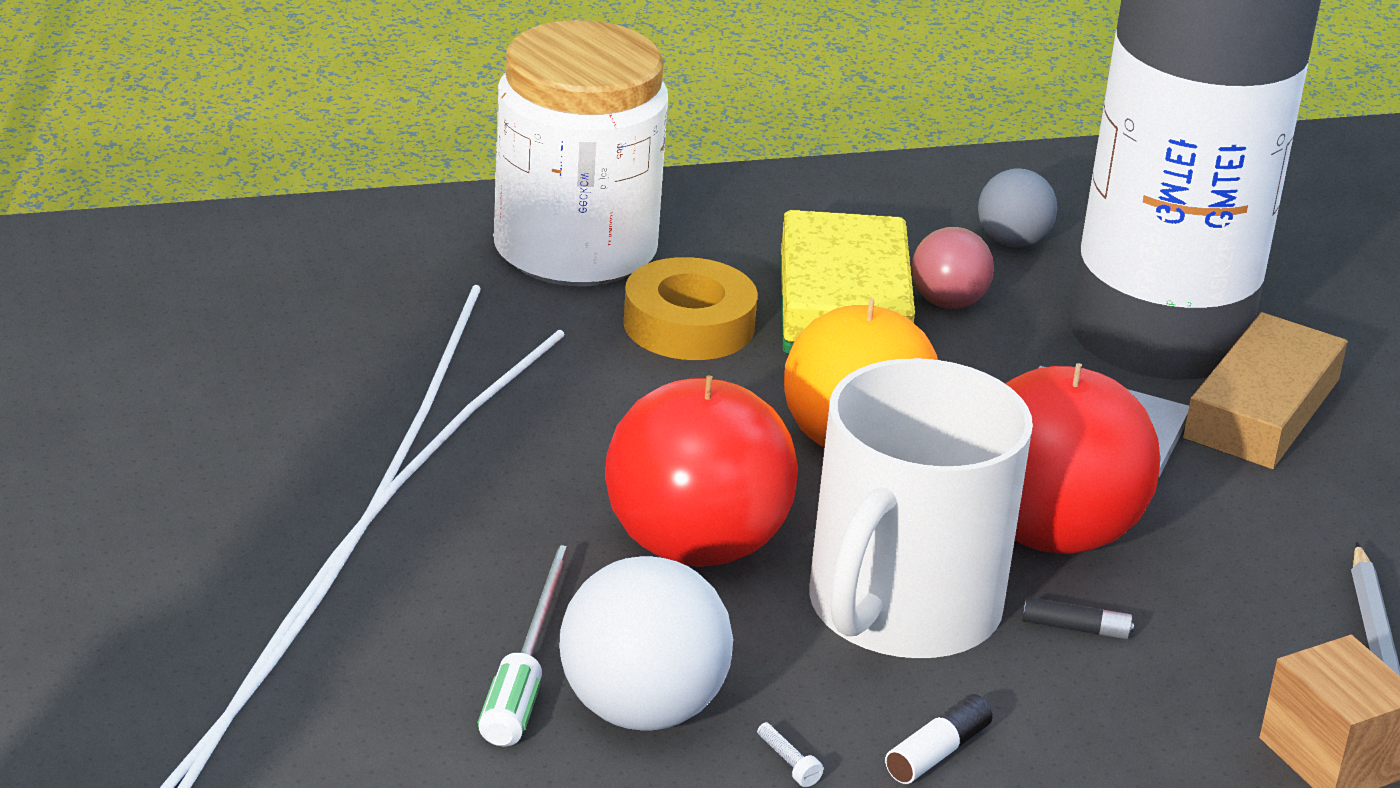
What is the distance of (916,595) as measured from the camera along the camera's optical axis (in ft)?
3.713

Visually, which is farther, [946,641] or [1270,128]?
[1270,128]

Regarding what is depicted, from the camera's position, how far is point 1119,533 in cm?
119.5

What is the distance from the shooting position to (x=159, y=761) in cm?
106.5

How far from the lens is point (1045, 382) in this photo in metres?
1.193

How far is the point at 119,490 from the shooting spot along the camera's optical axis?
120.9 cm

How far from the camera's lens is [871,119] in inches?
115.33

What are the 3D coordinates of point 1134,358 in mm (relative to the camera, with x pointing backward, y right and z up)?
(-1341, 206, 17)

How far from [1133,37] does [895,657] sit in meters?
0.317

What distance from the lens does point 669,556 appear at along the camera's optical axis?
117.0cm

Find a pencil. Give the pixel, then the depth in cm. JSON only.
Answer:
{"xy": [1373, 610], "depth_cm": 118.1}

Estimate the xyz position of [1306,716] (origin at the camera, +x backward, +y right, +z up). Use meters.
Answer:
(-1.091, 0.233, -0.124)

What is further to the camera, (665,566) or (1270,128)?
(1270,128)

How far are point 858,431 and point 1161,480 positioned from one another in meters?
0.173

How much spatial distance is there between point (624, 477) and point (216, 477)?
18.8 centimetres

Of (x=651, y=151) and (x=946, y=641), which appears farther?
(x=651, y=151)

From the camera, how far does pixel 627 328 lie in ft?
4.402

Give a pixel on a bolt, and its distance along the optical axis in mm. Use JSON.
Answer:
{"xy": [801, 765], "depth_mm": 1072}

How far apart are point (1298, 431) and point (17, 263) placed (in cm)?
61.0
